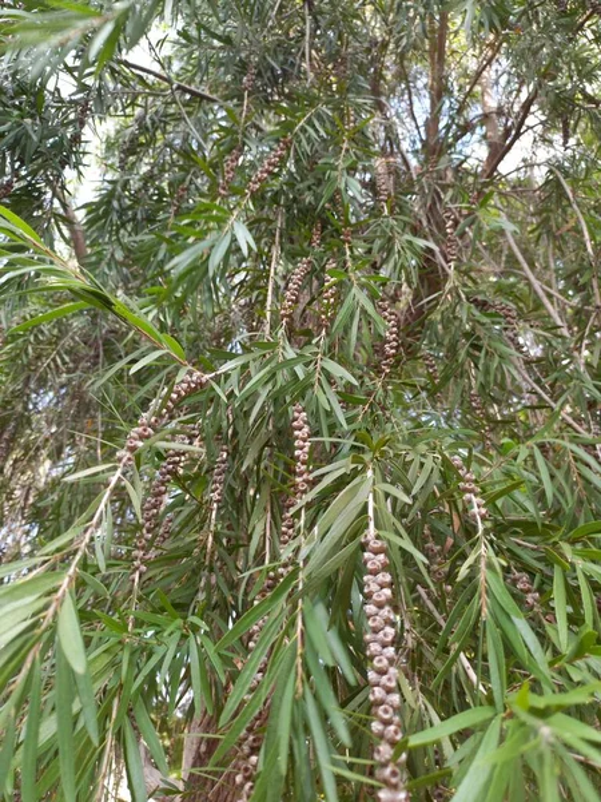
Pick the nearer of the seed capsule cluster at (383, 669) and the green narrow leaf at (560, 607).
the seed capsule cluster
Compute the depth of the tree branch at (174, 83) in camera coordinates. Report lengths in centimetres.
131.5 cm
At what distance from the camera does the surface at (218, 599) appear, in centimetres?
88.1 cm
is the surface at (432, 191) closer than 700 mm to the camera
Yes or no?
no
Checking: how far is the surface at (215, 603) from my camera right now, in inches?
34.8 in
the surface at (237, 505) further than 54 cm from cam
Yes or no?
yes
